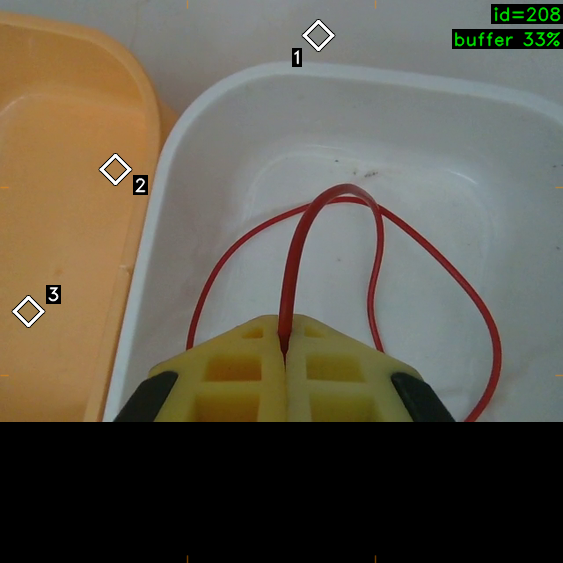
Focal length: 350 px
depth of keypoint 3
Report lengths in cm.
20.6
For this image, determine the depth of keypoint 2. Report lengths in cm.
20.0
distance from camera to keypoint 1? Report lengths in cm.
19.0
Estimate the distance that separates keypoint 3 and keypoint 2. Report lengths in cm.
10.2
